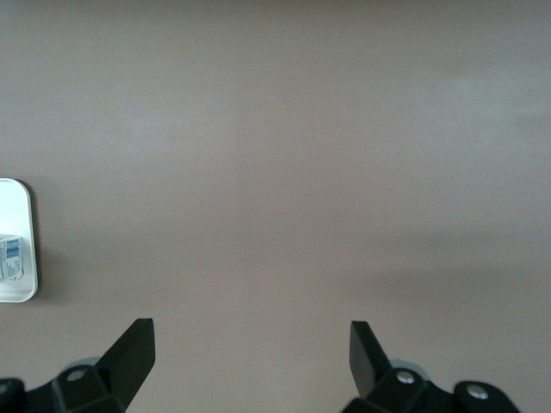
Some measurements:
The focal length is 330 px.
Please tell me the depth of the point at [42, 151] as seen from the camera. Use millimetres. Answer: 560 millimetres
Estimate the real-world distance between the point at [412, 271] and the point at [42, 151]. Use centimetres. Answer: 66.1 centimetres
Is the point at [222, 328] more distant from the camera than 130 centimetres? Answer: No
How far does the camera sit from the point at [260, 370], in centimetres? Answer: 60.0 centimetres
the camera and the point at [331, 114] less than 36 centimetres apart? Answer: No
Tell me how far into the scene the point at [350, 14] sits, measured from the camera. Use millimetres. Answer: 512 millimetres
